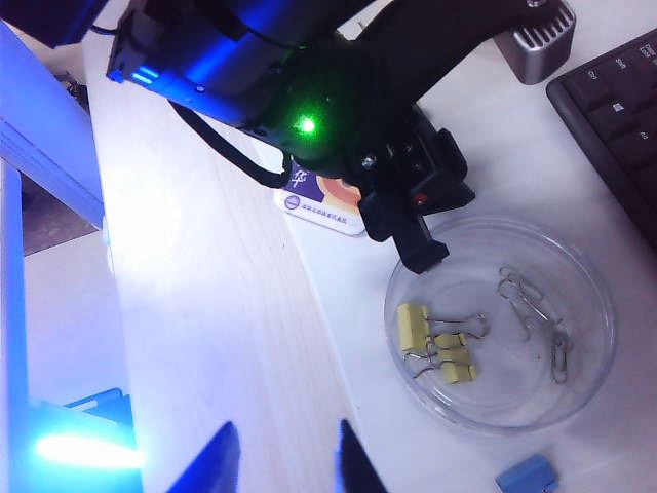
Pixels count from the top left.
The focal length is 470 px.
The Euclidean distance from the yellow clip located at <412, 315> to the keyboard located at <606, 100> measures 181 mm.
Measured end to end, the yellow clip located at <412, 315> is approximately 26 mm.
